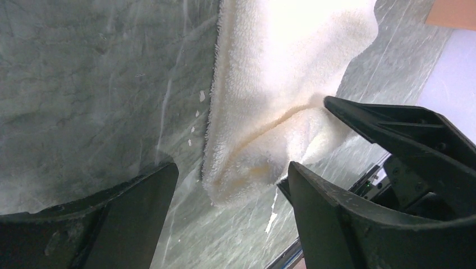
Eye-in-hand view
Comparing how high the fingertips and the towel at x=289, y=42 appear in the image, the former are lower.
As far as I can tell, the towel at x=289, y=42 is 0.146 metres from the camera.
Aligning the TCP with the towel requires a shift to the right.
